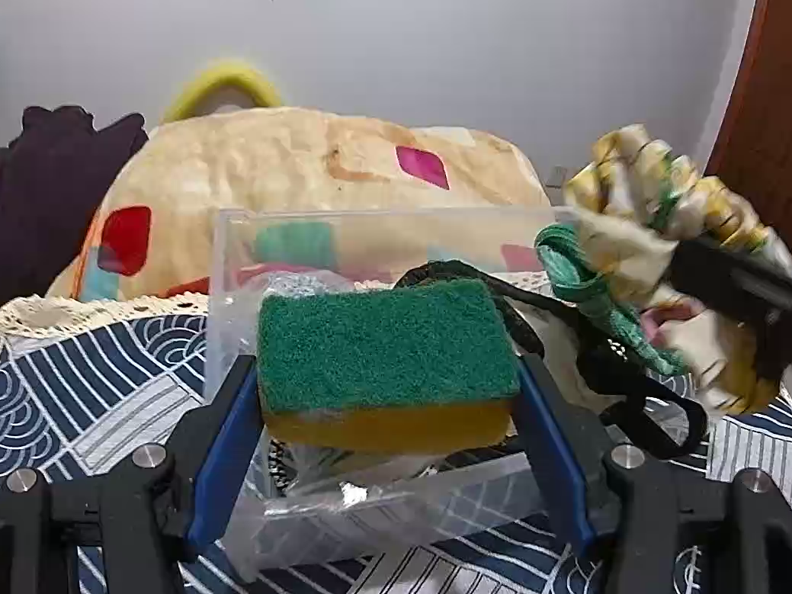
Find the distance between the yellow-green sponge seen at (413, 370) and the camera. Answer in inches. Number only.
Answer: 4.1
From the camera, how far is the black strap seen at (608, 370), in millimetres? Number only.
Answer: 168
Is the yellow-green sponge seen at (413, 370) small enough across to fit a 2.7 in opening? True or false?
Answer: true
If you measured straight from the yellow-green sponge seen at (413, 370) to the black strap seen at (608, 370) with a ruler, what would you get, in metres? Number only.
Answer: 0.106
